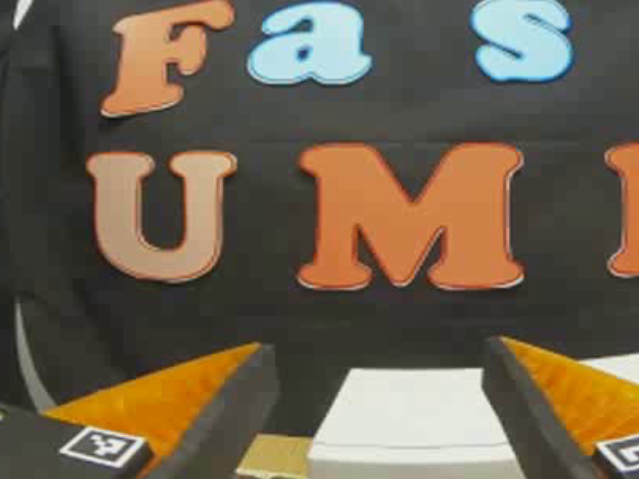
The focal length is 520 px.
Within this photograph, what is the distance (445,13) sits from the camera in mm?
748

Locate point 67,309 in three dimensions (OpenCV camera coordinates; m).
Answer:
(-0.493, 0.173, 0.903)

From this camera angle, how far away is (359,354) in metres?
0.808

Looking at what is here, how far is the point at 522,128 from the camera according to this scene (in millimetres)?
743

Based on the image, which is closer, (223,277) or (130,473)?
(130,473)

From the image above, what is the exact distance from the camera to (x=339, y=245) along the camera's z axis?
79.3cm

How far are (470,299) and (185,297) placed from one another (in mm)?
474

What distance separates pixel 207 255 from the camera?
33.07 inches

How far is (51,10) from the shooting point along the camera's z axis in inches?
32.69

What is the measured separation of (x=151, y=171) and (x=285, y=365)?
1.438ft

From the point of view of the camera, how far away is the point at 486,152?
0.748 meters

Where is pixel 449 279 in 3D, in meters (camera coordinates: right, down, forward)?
(0.201, 0.074, 0.770)

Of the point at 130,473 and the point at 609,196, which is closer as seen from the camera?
the point at 130,473

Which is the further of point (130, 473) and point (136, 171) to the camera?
point (136, 171)

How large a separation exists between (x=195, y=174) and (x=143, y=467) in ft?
2.566

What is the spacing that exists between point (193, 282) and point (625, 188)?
0.742 metres

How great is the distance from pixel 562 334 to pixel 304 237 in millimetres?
451

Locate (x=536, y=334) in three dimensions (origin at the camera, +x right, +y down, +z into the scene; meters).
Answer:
(0.340, 0.184, 0.746)

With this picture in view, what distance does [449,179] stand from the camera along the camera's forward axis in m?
0.759

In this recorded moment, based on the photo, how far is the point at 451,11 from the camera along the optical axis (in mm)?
746

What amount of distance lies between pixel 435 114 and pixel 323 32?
0.813 feet
